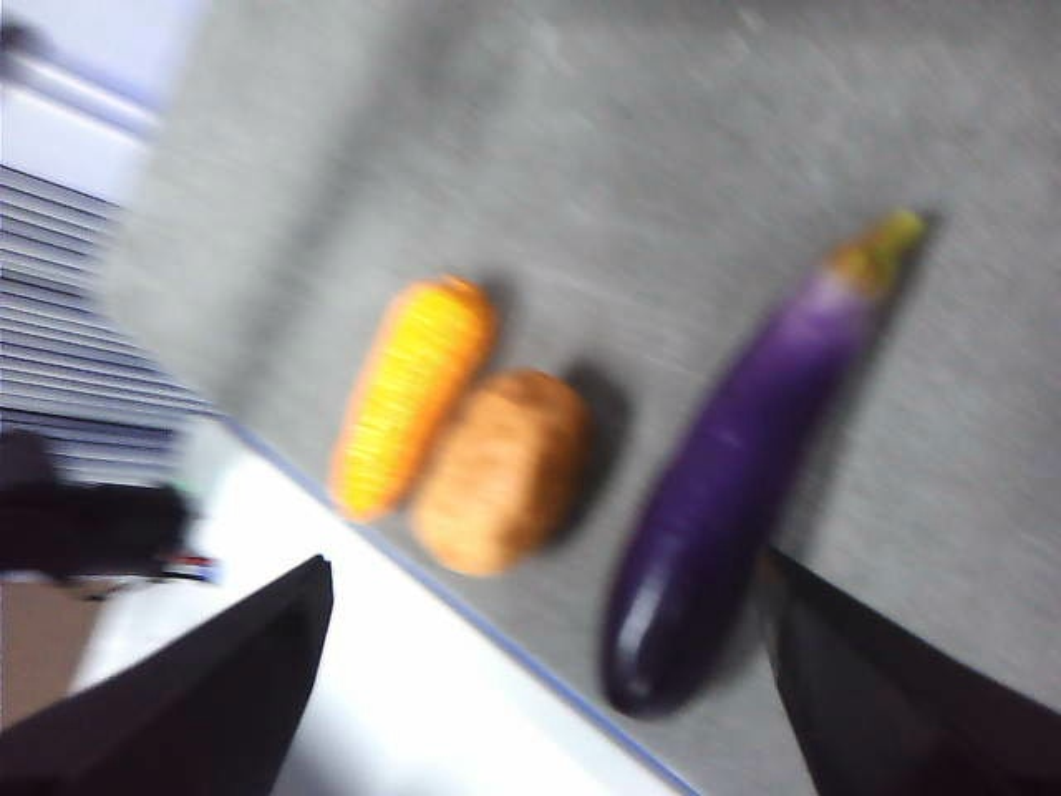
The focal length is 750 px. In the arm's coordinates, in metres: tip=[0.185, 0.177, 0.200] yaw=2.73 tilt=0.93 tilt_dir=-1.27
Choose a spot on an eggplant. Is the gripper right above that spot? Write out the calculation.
Eggplant: at (713, 509)
Spot straight below the gripper: (889, 597)
Gap right in the picture ≈ -0.039 m
Gap up in the picture ≈ 0.028 m
Picture right, in the arm's axes = (cos(yaw), sin(yaw)) = (cos(2.73), sin(2.73)) = (-0.916, 0.400)
Picture up, in the arm's axes = (-sin(yaw), cos(yaw)) = (-0.400, -0.916)
Move = gap right × picture right + gap up × picture up = -0.039 × (-0.916, 0.400) + 0.028 × (-0.400, -0.916) = (0.025, -0.041) m
New position = tip + move = (0.185, 0.177) + (0.025, -0.041) = (0.210, 0.136) m
Length of the move = √(0.025² + (-0.041)²) = 0.048 m
Lined up (within 0.02 m)? 0.048 ≥ 0.02, so no
